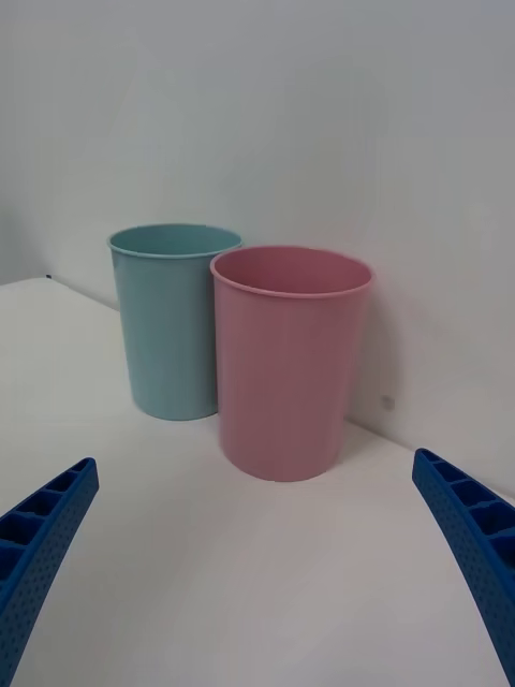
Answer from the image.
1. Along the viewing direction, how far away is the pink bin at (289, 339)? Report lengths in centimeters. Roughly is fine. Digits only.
38
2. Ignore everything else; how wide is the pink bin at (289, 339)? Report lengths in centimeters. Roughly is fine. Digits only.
14
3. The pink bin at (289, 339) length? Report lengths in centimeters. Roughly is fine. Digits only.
26
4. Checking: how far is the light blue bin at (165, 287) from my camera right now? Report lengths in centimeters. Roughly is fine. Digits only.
46
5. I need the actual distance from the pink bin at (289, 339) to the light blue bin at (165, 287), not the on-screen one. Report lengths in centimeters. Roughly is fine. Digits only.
16
